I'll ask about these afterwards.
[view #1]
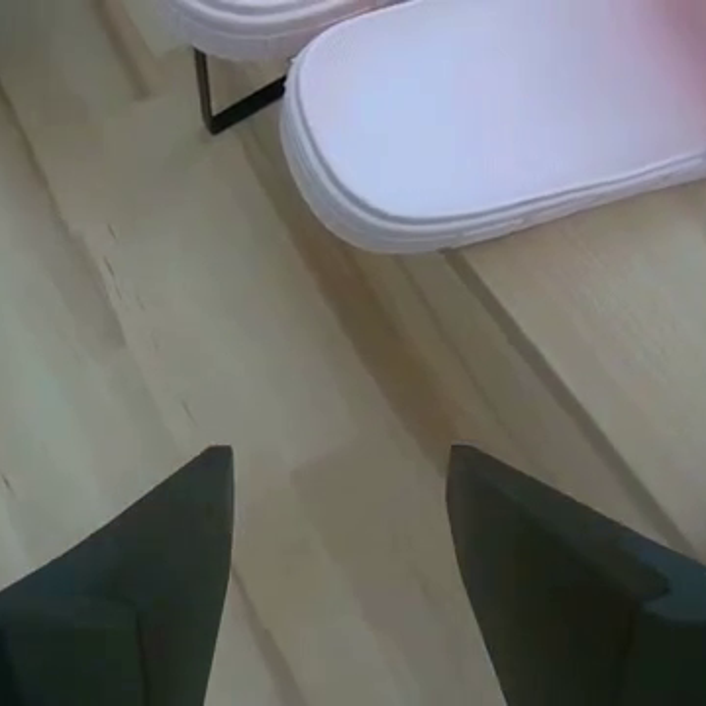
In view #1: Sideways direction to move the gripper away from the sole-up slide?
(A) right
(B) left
B
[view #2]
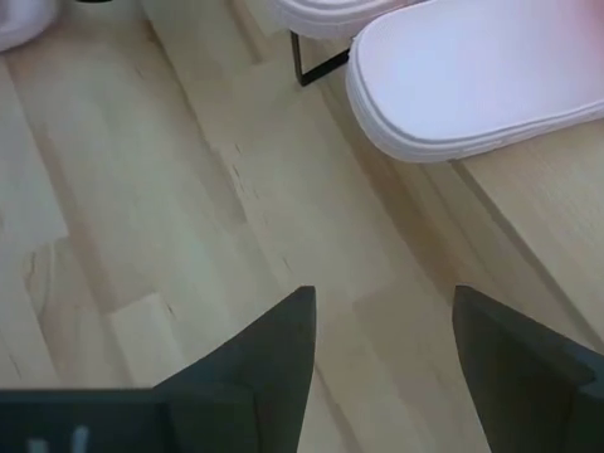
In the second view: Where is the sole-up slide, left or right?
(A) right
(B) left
A
